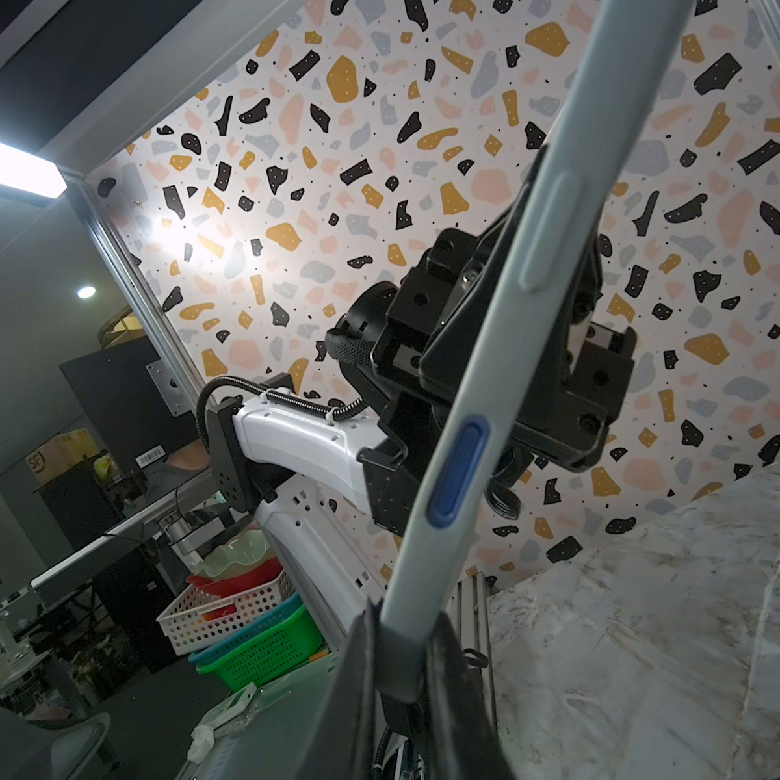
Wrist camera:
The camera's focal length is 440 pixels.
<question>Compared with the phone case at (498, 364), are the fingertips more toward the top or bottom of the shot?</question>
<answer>The fingertips are nearer the bottom of the shot than the phone case at (498, 364).</answer>
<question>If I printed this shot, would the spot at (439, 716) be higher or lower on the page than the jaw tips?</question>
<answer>The spot at (439, 716) is lower in the shot.</answer>
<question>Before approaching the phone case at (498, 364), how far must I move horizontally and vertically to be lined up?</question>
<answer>Jog 1.7 cm to the right and 5.8 cm up.</answer>
